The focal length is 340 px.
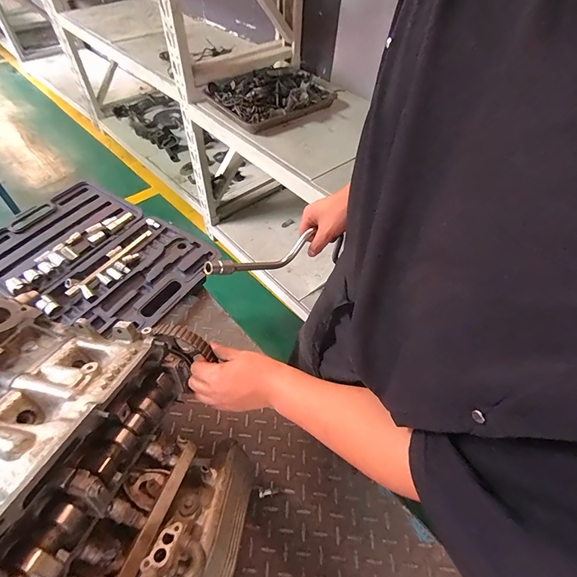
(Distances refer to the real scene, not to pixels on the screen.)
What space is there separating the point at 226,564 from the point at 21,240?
2.975 feet

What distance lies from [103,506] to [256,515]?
28.1 cm

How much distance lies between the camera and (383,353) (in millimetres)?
311

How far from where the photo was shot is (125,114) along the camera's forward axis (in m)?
2.302

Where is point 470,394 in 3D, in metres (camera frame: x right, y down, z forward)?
(0.113, 0.066, 0.212)

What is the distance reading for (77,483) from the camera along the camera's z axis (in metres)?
0.364

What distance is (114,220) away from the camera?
0.939 meters

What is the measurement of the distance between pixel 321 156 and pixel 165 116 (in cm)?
177.4

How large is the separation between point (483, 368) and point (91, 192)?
1.136 metres

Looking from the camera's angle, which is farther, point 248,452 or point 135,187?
point 135,187

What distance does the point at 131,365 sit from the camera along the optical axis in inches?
17.90

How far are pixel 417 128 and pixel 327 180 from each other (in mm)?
871

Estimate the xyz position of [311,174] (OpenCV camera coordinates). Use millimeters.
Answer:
(73, -362, 1083)

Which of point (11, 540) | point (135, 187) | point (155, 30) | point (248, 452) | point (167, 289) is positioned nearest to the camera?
point (11, 540)

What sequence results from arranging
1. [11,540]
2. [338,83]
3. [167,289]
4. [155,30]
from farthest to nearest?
[155,30], [338,83], [167,289], [11,540]

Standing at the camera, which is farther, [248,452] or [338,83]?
[338,83]

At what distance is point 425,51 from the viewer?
234 mm

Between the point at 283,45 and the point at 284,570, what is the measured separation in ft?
5.964

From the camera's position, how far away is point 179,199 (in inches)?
82.10

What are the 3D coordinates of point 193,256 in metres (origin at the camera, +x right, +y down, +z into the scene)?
(-0.244, -0.081, 0.873)

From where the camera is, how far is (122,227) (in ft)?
3.038

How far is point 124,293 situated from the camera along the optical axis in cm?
80.9

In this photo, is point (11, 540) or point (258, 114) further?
point (258, 114)
